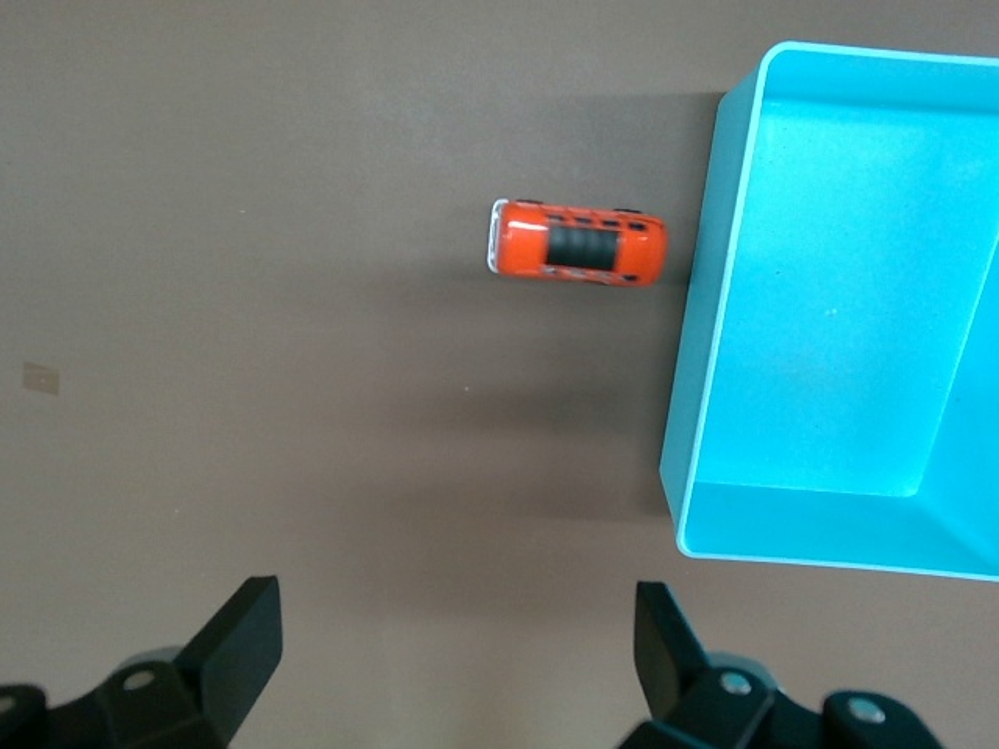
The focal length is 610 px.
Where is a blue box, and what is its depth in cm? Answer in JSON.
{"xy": [834, 425], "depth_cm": 48.9}
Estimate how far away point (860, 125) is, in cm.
42.5
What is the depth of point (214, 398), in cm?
49.5
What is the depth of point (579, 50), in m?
0.416
